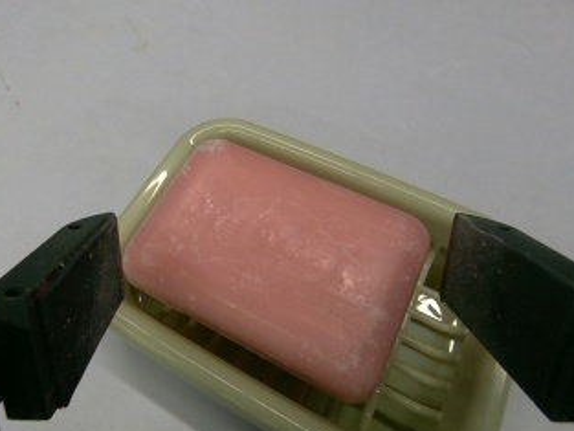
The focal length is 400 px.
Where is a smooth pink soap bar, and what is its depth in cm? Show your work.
Location: (274, 254)
Endpoints: (161, 199), (402, 320)
Span in the image = sqrt((402 - 161)^2 + (320 - 199)^2) = 270 px
Actual span ≈ 7.4 cm
Distance from the camera = focal length * actual span / span in the image = 400 * 7.4 / 270 = 11.0 cm
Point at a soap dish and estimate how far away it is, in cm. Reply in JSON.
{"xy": [439, 397], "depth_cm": 11.1}
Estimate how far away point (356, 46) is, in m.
0.21
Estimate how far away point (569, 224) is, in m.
0.15
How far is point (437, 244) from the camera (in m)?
0.13
